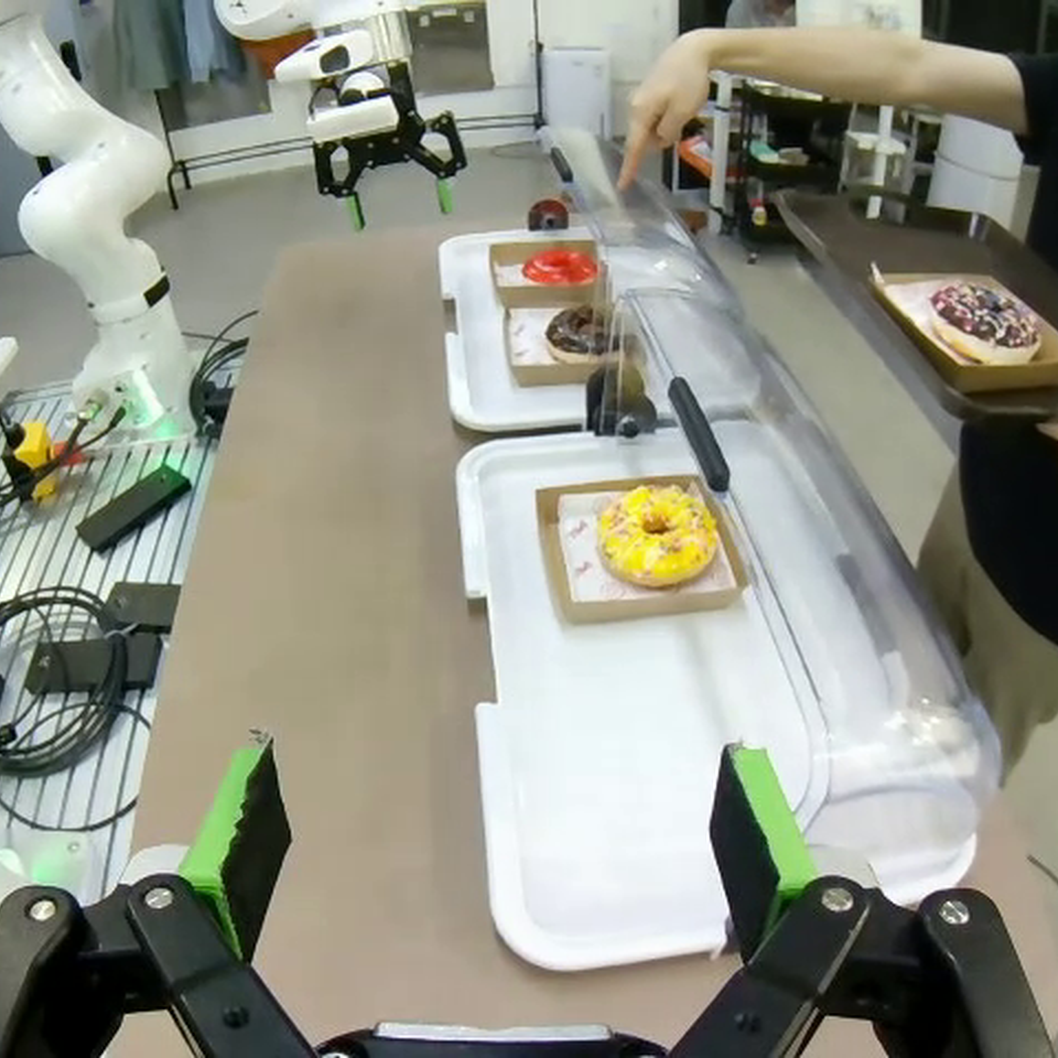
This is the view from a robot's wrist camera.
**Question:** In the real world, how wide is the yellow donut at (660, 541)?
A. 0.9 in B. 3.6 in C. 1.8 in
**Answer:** B

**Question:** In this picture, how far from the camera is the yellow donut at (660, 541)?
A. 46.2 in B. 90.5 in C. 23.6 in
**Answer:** C

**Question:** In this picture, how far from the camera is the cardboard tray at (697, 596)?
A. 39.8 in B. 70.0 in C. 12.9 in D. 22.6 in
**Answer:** D

